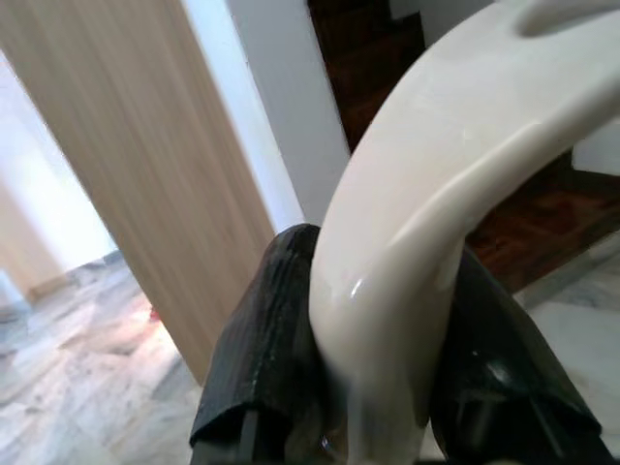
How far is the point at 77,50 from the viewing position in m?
0.946

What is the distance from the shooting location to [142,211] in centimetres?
108.2

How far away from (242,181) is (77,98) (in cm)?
45.8

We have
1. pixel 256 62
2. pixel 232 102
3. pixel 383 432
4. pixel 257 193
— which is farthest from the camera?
pixel 257 193

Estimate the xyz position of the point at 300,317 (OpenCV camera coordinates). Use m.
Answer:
(-0.001, 0.014, 0.062)

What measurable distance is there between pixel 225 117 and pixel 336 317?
109.7 cm

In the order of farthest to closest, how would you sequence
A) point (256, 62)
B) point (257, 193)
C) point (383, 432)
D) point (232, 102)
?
point (257, 193), point (232, 102), point (256, 62), point (383, 432)

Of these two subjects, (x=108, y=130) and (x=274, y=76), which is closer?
(x=274, y=76)

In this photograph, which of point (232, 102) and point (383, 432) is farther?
point (232, 102)

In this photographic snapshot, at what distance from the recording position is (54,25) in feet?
3.032

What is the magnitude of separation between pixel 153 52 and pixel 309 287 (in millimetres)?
1110

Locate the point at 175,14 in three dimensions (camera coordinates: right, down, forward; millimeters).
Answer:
(-337, -540, 990)

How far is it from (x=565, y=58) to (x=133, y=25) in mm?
1134

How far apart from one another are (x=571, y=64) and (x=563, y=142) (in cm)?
1.1

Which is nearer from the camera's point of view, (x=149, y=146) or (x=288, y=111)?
(x=288, y=111)

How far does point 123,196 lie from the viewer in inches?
41.45

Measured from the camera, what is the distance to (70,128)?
0.975 meters

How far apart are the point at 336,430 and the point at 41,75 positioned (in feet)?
3.781

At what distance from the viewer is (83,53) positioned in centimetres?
95.2

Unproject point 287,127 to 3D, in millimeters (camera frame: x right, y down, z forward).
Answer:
(-42, -191, 747)

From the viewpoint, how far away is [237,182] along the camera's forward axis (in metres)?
1.151

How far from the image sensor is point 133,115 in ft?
3.321

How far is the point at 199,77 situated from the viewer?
1037mm
